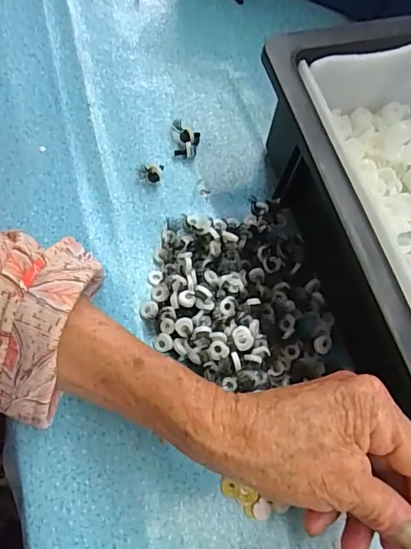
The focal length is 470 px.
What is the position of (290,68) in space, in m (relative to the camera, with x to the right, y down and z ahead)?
(0.055, -0.134, 0.321)

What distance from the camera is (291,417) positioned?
22.9 cm

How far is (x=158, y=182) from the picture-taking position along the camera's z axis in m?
0.374

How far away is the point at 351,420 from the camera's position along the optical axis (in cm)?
22.9

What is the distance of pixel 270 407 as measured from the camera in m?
0.236

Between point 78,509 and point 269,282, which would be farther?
point 269,282

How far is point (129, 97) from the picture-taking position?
0.405 meters

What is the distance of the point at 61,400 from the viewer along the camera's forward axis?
298 mm

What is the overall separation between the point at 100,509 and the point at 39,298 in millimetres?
131

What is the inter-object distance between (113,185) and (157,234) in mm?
54

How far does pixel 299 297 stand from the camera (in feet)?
1.137

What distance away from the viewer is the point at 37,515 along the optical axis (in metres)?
0.269

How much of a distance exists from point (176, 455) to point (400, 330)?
151 millimetres

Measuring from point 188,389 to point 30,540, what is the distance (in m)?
0.137

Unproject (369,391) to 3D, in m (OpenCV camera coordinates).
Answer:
(0.078, 0.057, 0.236)

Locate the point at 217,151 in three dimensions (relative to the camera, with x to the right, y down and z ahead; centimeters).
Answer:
(0.9, -10.1, 39.6)

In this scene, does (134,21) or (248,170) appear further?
(134,21)

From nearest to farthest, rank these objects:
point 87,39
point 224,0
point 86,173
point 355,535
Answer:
point 355,535 → point 86,173 → point 87,39 → point 224,0

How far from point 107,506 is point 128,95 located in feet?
1.047

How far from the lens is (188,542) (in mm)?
274

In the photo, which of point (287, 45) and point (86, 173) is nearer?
point (287, 45)

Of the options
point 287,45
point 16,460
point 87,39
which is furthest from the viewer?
point 87,39

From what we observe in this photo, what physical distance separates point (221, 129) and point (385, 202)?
0.144 meters
